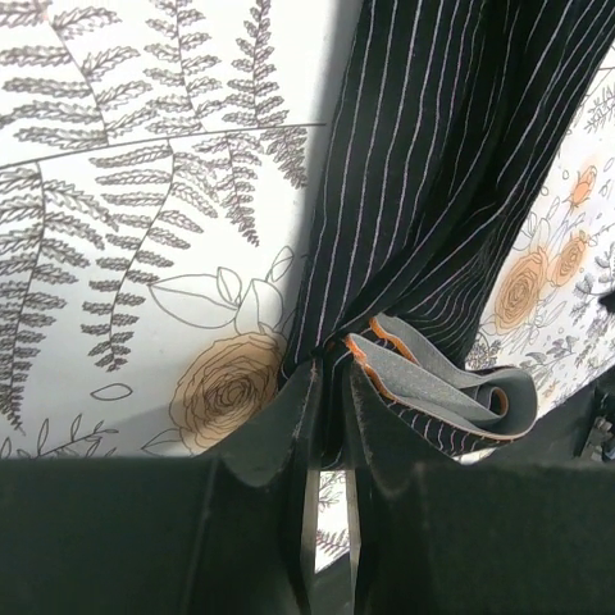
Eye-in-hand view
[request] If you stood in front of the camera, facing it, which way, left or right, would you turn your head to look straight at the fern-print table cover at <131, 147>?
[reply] Right.
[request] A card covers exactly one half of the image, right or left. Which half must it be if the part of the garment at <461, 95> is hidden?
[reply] Right.
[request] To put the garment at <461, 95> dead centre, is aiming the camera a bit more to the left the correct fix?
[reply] No.
